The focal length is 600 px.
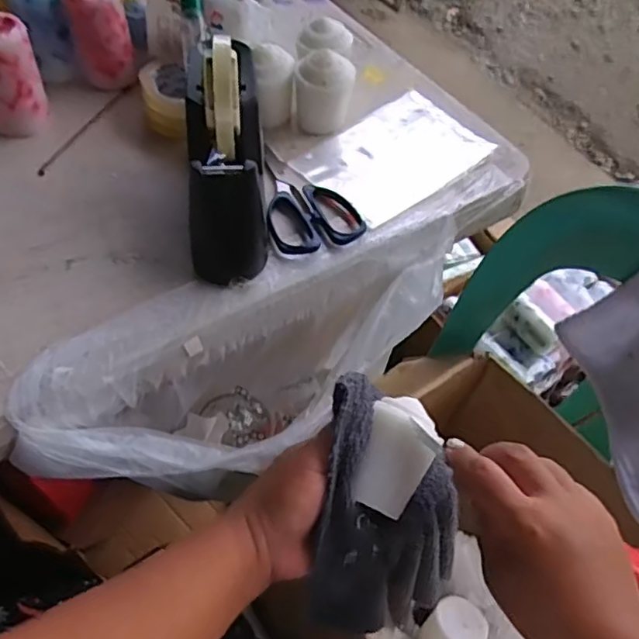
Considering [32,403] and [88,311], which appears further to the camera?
[88,311]

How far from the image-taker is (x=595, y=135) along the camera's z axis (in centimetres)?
200.9

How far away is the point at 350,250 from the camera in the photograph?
506 mm

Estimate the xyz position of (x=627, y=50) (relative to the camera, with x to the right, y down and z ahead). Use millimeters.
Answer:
(1211, -1055, 2355)

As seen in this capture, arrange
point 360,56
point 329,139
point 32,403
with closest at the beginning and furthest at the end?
point 32,403, point 329,139, point 360,56

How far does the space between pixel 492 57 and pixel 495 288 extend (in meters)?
1.988

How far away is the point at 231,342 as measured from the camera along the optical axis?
47.8 cm

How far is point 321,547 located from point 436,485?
0.282 ft

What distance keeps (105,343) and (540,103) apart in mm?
2023

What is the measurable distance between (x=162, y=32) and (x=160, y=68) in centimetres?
5.9

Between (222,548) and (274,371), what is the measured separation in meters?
0.336

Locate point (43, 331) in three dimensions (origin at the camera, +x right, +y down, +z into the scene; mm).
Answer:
(-199, 9, 433)

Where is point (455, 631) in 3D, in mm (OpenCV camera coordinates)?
(120, 276, 530)

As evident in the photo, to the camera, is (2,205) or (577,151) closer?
(2,205)

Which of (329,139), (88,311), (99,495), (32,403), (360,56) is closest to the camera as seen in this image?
(32,403)

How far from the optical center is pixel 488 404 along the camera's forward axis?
0.655 m

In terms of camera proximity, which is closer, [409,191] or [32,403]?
[32,403]

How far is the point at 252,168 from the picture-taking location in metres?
0.410

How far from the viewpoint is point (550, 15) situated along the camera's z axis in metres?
2.500

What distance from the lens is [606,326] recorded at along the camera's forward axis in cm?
59.7

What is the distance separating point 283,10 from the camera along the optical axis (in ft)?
2.411

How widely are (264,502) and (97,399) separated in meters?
0.150

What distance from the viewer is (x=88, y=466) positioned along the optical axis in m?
0.428
